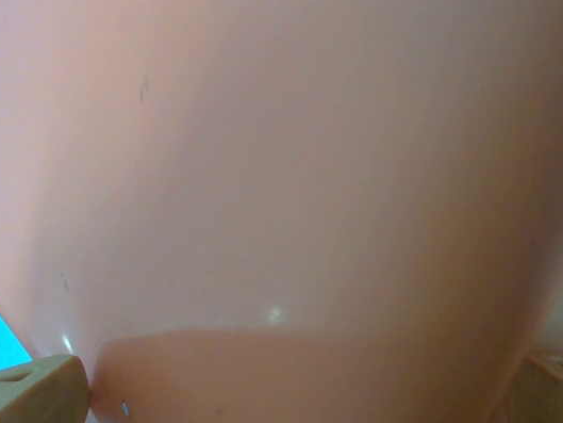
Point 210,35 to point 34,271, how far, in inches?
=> about 3.1 in
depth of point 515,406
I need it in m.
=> about 0.088 m
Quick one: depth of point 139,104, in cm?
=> about 10.1 cm
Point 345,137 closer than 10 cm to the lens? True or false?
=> true
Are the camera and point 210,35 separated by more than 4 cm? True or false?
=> true
